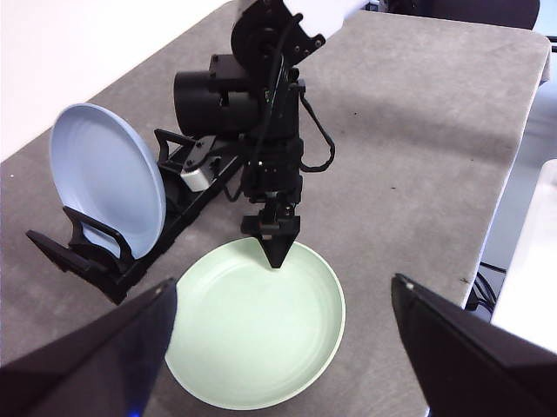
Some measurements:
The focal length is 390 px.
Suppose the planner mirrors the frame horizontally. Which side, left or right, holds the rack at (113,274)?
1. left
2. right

2.

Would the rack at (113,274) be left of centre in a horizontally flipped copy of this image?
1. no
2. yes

1.

